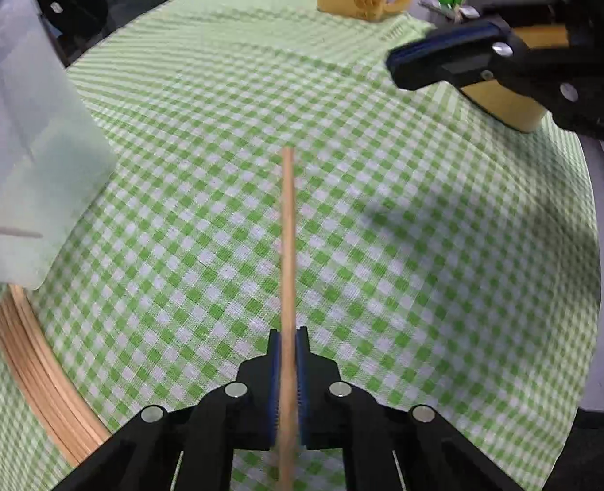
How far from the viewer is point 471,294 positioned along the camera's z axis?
0.15 m

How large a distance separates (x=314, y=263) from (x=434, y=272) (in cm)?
7.4

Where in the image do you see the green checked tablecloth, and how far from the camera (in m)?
(422,280), 0.150 m

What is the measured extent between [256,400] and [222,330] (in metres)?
0.07

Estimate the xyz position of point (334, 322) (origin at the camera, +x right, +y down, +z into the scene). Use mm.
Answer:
(17, 40, 140)

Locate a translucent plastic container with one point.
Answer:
(1,147)

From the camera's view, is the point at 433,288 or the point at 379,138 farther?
the point at 379,138

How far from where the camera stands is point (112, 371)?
0.12 m

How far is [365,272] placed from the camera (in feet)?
0.49

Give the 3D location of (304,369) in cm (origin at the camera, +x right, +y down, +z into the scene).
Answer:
(0.1, 4.4, 8.9)

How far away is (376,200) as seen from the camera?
0.17m

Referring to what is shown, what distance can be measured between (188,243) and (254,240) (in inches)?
1.58

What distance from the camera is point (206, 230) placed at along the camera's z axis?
15.5cm

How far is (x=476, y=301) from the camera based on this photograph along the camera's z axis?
14.7 centimetres

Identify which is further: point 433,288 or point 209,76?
point 209,76

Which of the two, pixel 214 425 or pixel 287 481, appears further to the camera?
pixel 287 481

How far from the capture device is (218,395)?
70 mm

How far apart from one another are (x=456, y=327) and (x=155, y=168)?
0.748 feet

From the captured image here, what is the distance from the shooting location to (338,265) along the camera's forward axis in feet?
0.50
